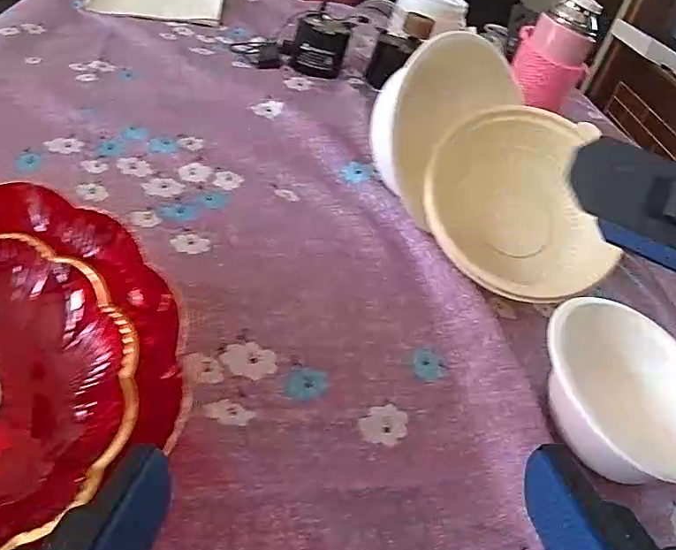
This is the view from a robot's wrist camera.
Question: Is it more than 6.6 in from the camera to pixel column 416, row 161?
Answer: Yep

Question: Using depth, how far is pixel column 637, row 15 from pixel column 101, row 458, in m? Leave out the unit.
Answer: 1.806

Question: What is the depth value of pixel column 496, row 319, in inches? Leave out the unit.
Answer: 13.5

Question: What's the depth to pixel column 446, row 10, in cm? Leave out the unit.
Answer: 59.5

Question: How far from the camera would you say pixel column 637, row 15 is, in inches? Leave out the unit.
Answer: 54.1

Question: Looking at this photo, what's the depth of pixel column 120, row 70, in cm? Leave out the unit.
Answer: 45.4

